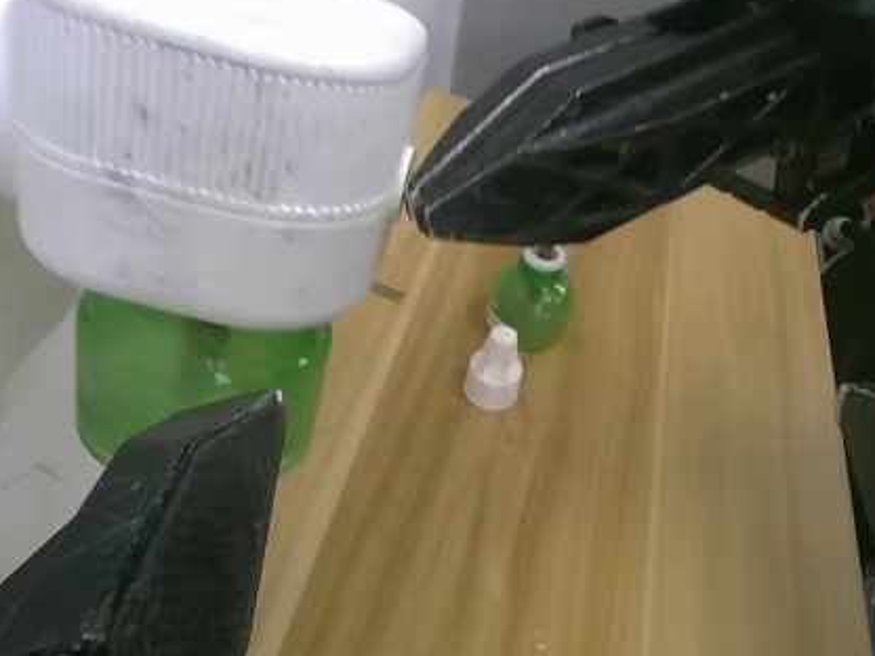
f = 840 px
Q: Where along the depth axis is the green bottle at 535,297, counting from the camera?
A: 42.8 centimeters or so.
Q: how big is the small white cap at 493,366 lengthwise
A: I make the small white cap at 493,366 about 4.2 centimeters.
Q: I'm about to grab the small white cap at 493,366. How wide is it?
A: Close to 2.7 centimeters.
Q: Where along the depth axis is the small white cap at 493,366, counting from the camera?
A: Depth: 40.7 centimeters.
